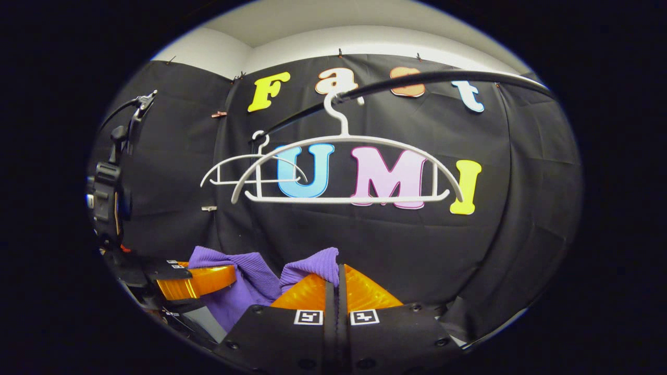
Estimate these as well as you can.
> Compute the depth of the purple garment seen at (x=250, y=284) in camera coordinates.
15.1 centimeters
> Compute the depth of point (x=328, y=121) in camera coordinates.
74.5 centimeters
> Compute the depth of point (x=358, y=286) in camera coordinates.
9.9 centimeters
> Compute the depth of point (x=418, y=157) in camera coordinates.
67.6 centimeters
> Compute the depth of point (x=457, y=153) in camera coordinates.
62.9 centimeters
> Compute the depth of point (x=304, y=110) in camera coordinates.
27.6 centimeters
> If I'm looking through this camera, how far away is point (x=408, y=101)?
64.7 centimeters
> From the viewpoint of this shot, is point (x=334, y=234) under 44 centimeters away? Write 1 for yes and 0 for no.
0
